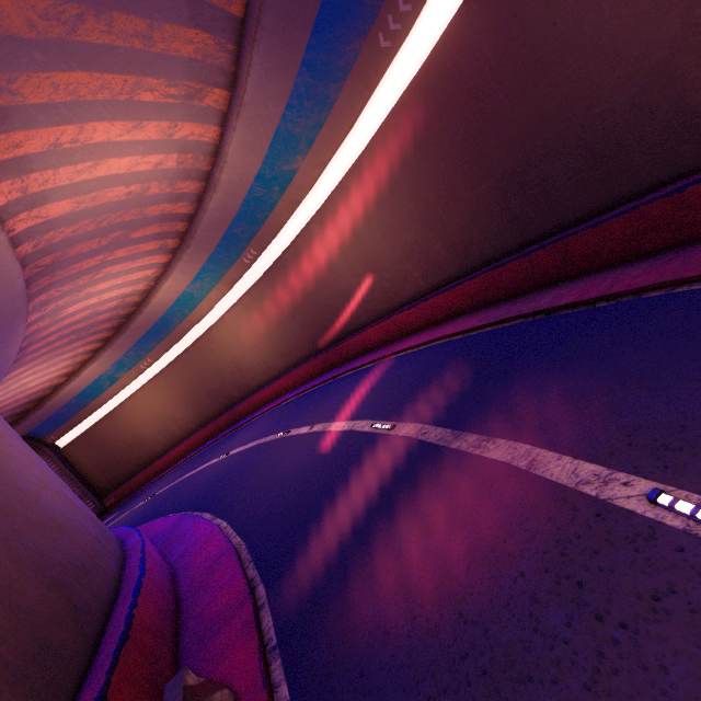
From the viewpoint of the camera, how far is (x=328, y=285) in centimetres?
2002

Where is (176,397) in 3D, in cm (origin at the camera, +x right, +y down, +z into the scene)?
(-1577, 423, 3184)

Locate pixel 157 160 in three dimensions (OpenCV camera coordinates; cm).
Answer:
(-745, -732, 1350)

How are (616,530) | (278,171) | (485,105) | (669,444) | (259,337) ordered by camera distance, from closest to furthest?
(616,530), (669,444), (485,105), (278,171), (259,337)

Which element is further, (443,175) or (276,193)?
(276,193)

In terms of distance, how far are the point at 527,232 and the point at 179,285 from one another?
841 inches

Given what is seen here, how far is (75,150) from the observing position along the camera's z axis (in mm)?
10727

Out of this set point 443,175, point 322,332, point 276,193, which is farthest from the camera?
point 322,332

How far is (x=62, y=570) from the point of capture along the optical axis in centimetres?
679

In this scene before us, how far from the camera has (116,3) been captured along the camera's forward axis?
8.02 metres

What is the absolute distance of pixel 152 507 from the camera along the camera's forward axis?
2212 centimetres

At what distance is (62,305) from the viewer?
1875 cm

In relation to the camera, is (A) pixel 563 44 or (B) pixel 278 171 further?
(B) pixel 278 171

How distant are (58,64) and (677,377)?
14.1 m

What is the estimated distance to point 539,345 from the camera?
841cm

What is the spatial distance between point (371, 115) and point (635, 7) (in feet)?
26.4

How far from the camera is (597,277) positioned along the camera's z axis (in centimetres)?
926

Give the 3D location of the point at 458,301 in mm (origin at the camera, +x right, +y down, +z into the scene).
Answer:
(4384, -1981, 14242)

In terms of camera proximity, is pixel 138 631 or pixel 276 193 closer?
pixel 138 631

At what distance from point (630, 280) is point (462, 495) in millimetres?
6442

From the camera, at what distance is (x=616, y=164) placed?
27.4ft

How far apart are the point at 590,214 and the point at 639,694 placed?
10.2m

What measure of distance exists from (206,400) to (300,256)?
17.8m
